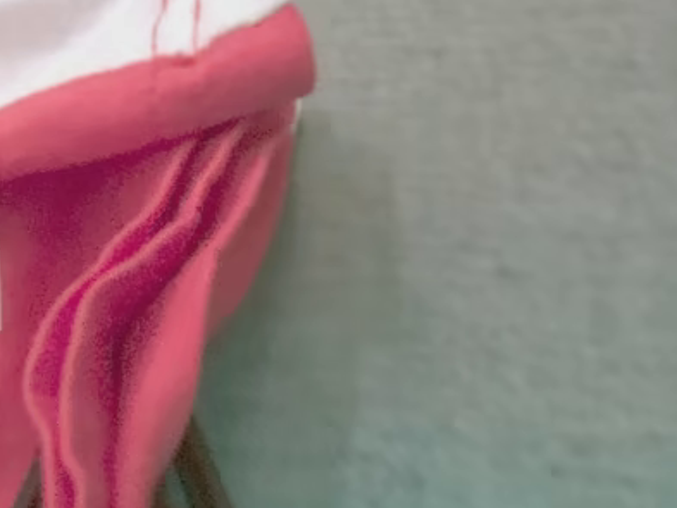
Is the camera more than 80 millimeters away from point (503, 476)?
yep

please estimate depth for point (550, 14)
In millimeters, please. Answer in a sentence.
The distance between the lens and point (550, 14) is 163 millimeters.

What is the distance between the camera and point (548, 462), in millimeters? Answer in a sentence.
The z-distance from the camera to point (548, 462) is 100 millimeters.

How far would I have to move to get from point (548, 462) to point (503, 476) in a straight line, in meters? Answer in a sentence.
The vector from point (548, 462) to point (503, 476) has a length of 0.005 meters.

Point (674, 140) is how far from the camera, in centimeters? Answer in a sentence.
Point (674, 140) lies at roughly 13.9 centimeters from the camera.

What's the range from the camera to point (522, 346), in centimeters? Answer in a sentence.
Measured from the camera, point (522, 346) is 11.1 centimeters away.

